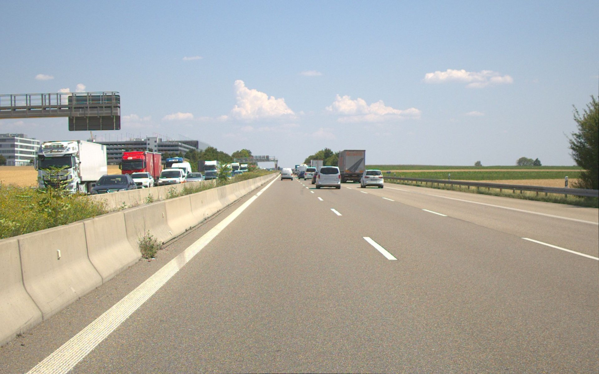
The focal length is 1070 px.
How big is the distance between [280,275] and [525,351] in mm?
6708

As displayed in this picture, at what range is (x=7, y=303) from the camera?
9.53m

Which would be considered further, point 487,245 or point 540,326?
point 487,245

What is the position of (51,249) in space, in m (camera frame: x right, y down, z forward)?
(-2.64, 0.71, 11.48)

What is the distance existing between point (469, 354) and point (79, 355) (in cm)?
320

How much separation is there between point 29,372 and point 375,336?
3.30 meters

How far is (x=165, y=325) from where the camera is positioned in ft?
34.1

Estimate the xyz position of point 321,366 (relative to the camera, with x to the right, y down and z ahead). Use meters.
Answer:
(0.18, 1.42, 8.30)

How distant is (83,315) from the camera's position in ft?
36.3

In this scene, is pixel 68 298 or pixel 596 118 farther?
pixel 596 118

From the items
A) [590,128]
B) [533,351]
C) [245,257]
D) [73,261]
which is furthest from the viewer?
[590,128]

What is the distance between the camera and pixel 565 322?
10.9m

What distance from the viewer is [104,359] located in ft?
27.9

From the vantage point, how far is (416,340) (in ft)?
31.5

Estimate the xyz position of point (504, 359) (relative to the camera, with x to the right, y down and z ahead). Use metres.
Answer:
(1.67, 1.43, 8.67)

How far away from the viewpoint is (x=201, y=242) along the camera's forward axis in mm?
21931

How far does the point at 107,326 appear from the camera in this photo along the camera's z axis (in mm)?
10358

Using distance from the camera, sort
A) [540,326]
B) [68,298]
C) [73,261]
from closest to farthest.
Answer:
[540,326] < [68,298] < [73,261]

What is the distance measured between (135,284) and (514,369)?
6.92 meters

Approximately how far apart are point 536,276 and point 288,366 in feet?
26.2

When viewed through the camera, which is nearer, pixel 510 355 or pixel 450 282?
pixel 510 355

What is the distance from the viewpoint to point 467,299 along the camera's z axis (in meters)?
12.7

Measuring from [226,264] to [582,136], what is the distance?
4523 centimetres
